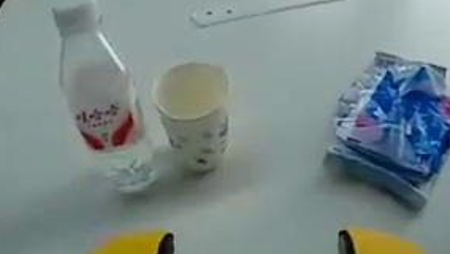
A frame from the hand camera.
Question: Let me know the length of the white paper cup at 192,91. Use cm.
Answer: The span of the white paper cup at 192,91 along its longest direction is 9.3 centimeters.

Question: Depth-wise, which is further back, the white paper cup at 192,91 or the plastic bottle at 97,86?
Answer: As for the white paper cup at 192,91 and the plastic bottle at 97,86, the farther away is the white paper cup.

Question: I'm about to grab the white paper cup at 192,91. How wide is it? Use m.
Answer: To fit around the white paper cup at 192,91, the fingers should spread 0.053 meters.

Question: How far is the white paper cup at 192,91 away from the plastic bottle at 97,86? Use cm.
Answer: Taking depth into account, the white paper cup at 192,91 and the plastic bottle at 97,86 are 10.3 centimeters apart.

